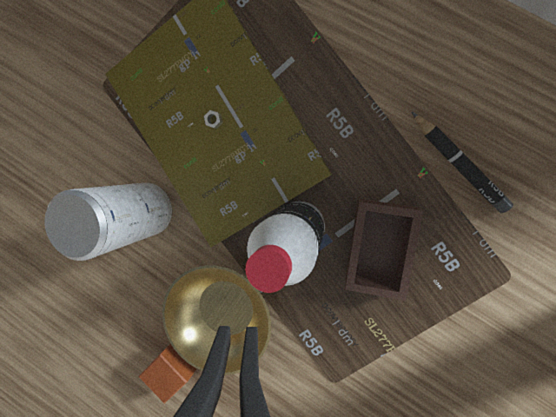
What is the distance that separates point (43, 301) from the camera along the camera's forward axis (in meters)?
0.466

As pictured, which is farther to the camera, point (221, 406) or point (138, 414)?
point (138, 414)

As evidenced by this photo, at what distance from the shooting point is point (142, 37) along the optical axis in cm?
38.5

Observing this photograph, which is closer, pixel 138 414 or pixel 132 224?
pixel 132 224

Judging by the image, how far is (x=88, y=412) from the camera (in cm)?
47.6

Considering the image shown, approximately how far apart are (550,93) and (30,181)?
2.018 feet

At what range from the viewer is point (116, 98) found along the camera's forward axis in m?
0.401

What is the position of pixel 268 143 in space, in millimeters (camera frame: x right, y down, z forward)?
(-10, -68, 341)

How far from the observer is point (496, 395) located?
35.9 cm

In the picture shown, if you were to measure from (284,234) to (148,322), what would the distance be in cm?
29.3

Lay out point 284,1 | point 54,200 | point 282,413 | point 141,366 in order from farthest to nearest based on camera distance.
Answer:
point 141,366
point 282,413
point 284,1
point 54,200

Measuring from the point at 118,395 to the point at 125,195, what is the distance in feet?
1.033

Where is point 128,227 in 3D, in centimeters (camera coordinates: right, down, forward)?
(-14.8, 1.8, 32.1)

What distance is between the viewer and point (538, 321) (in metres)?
0.340

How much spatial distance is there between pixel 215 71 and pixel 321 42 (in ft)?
0.382

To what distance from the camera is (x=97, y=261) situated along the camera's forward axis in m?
0.439

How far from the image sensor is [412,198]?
348 mm

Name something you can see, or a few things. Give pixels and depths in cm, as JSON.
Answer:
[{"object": "bottle", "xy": [284, 247], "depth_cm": 23.3}, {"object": "can", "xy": [105, 218], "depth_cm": 29.1}, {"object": "book", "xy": [248, 105], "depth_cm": 34.0}, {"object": "bowl", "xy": [211, 308], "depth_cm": 40.8}, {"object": "marker", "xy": [464, 165], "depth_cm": 32.2}, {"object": "cube", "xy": [167, 373], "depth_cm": 38.6}]
